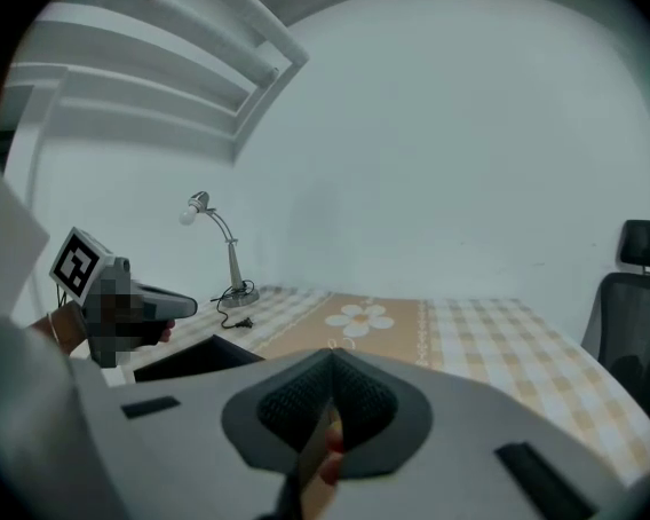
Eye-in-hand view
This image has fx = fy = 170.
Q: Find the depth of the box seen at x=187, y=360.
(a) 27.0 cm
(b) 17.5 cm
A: b
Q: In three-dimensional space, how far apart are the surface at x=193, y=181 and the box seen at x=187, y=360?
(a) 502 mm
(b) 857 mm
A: b
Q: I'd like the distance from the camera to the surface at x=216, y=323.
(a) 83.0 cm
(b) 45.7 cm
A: b
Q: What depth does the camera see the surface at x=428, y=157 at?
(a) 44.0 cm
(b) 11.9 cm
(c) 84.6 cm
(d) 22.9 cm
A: a
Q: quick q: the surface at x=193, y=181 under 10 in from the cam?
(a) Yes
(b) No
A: b
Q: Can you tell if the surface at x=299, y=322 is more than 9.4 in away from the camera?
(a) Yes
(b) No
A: a
